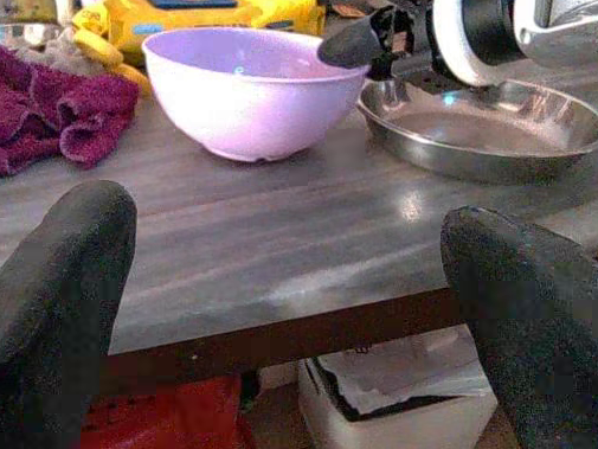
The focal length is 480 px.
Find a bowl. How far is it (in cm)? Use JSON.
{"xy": [252, 94], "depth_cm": 25.0}
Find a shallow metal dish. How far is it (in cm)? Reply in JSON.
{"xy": [513, 132], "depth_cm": 34.2}
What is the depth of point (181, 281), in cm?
21.2
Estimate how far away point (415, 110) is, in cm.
36.8
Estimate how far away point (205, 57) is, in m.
0.356
